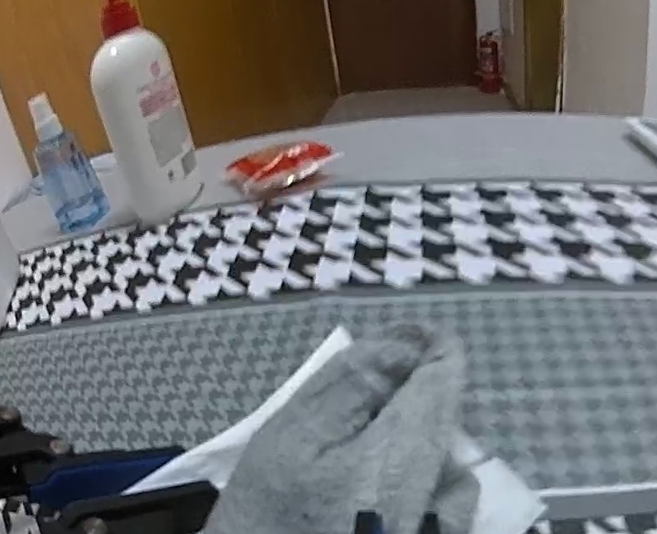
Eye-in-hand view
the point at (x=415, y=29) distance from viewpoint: 342.4 cm
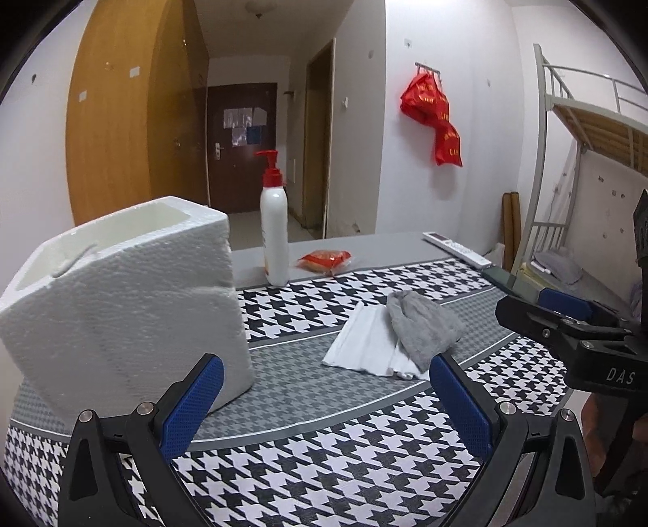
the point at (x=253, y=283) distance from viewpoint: 38.6 cm
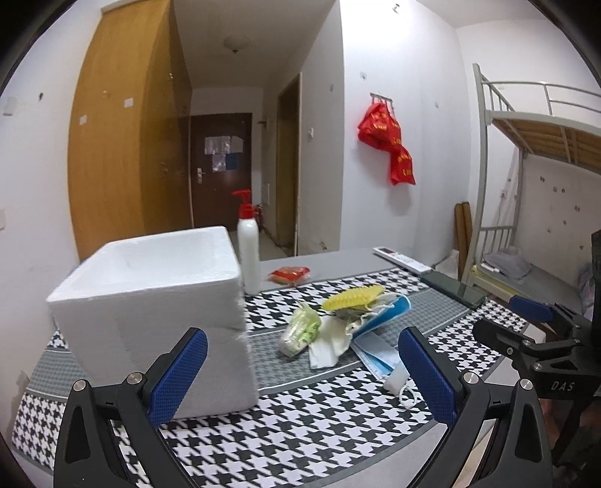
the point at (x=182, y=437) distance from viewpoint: 16.3 cm
